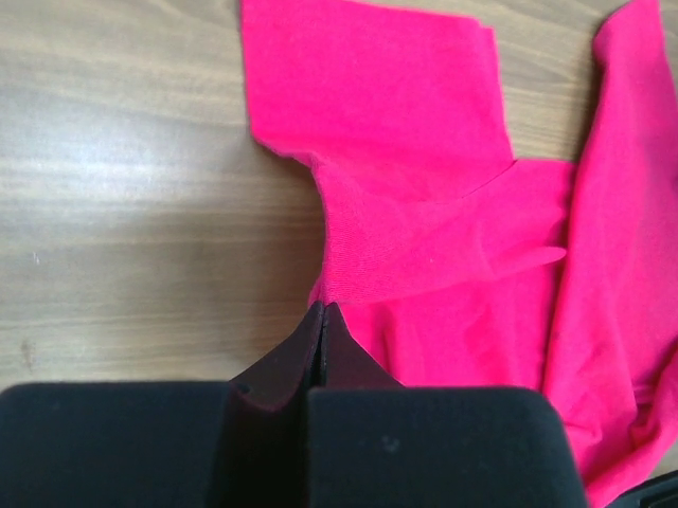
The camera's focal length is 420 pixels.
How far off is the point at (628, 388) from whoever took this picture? 15.1 in
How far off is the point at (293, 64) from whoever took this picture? 9.6 in
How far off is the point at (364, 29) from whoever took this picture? 10.3 in
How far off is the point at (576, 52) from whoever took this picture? 13.3 in
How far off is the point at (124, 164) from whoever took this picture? 8.5 in
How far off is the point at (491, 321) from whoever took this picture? 12.4 in
